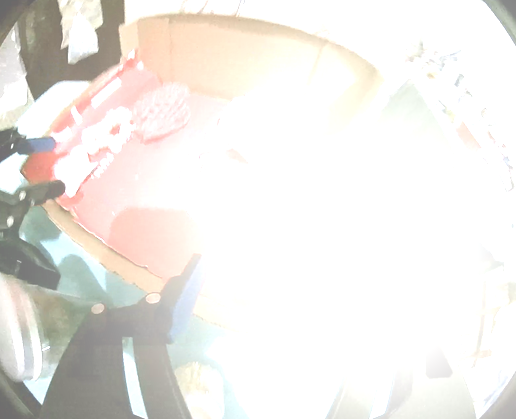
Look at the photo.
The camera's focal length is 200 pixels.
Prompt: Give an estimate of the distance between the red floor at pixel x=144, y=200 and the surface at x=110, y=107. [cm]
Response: 16.9 cm

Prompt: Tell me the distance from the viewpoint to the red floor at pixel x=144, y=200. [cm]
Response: 18.2 cm

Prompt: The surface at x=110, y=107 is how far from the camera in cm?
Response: 20.7 cm

